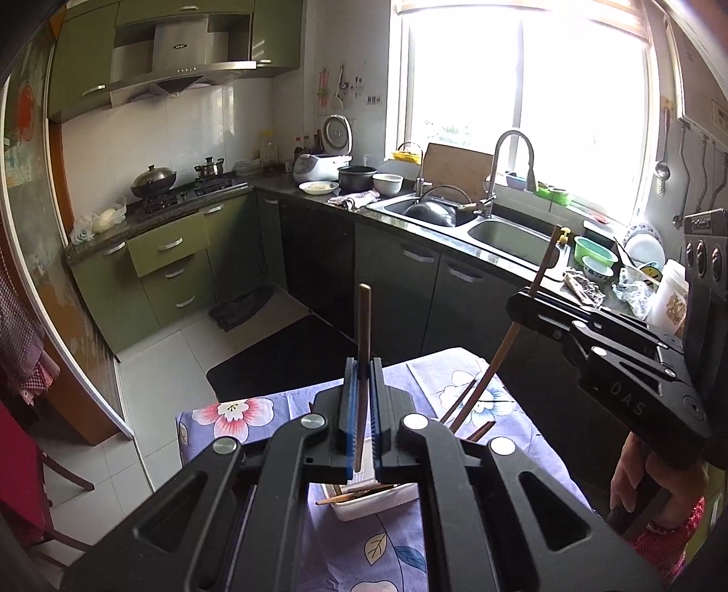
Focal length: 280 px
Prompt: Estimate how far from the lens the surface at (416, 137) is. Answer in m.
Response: About 1.452 metres from the camera.

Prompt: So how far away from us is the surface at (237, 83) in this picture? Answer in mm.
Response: That's 1525 millimetres.

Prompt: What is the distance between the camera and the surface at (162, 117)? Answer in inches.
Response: That's 49.3 inches.

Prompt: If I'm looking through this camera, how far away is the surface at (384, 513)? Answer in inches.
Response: The camera is 12.2 inches from the surface at (384, 513).

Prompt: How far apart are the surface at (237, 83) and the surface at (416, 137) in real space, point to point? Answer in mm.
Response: Roughly 1462 millimetres in a straight line.

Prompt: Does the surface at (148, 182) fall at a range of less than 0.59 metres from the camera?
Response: no

